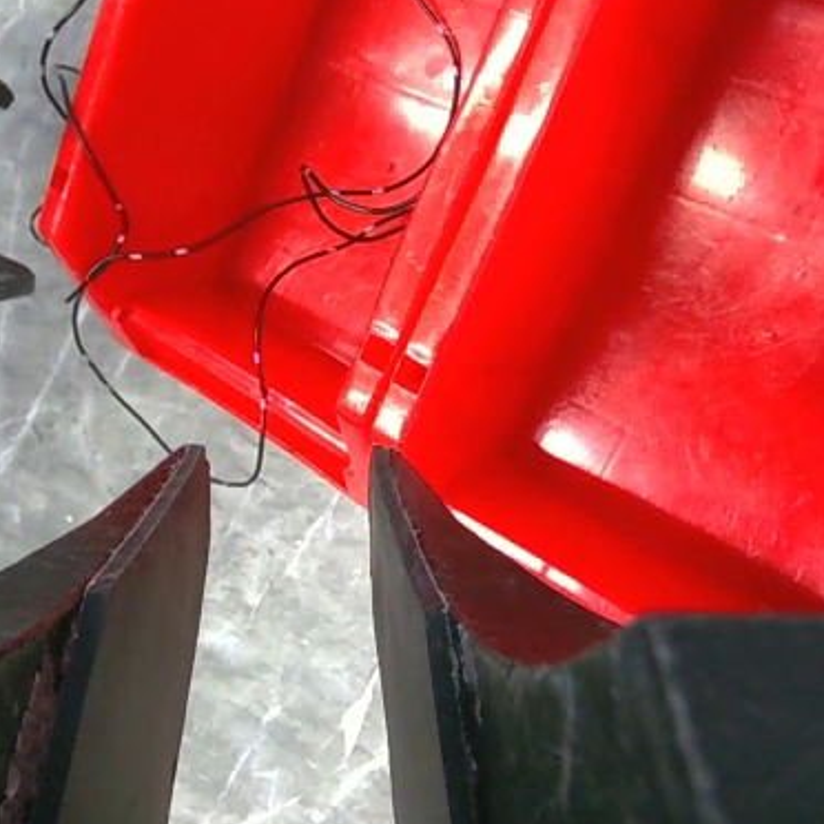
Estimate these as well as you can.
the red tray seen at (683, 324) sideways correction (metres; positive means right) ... +0.102
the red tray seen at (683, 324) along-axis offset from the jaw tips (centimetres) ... 7.5
